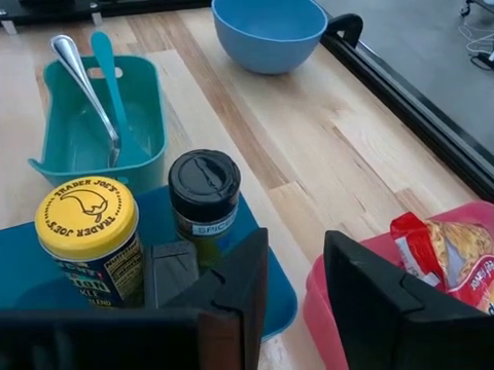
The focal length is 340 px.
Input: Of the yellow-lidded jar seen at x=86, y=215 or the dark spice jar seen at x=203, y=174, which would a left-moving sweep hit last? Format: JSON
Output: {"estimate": "the yellow-lidded jar"}
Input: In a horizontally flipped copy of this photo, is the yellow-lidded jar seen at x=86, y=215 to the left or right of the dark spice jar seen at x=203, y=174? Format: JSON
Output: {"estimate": "right"}
